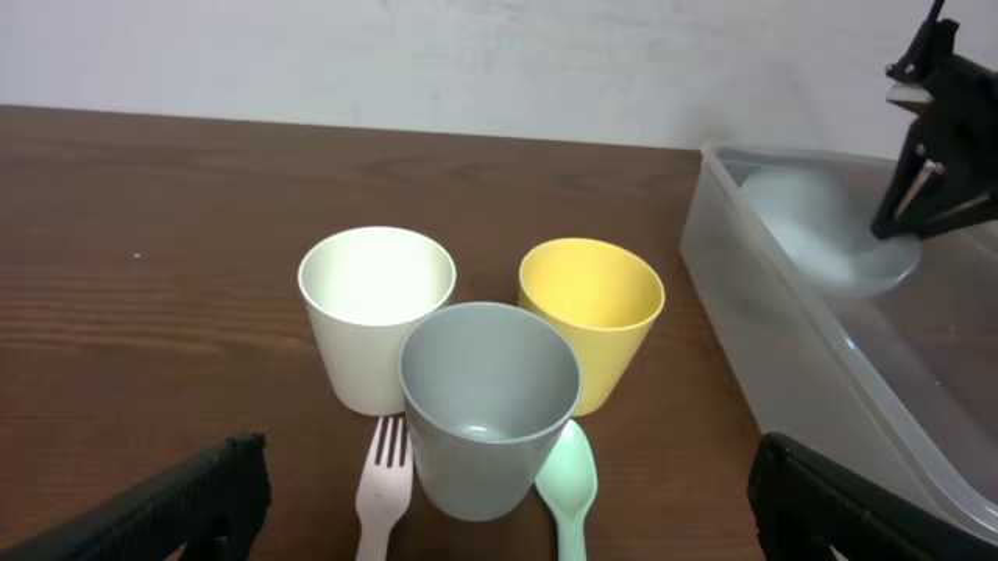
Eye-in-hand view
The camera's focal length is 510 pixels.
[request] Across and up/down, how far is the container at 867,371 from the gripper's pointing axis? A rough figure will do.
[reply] 16 cm right and 6 cm down.
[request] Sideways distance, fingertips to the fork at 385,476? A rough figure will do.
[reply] 6 cm left.
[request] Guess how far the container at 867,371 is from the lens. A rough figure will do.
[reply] 22 cm.
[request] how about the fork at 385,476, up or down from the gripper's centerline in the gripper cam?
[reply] Down.
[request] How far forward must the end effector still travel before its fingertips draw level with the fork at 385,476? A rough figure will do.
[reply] 11 cm.
